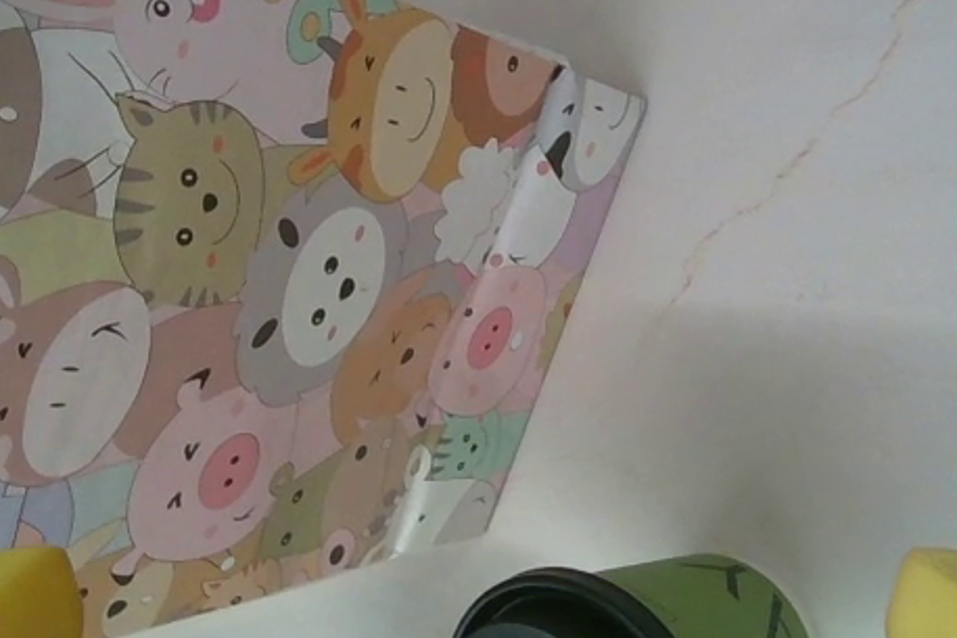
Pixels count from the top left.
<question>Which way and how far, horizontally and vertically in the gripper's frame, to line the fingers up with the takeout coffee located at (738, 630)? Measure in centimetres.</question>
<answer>It's 7.5 centimetres to the right and 12.2 centimetres down.</answer>
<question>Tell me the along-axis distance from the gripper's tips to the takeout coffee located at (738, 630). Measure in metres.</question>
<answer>Roughly 0.101 metres.</answer>
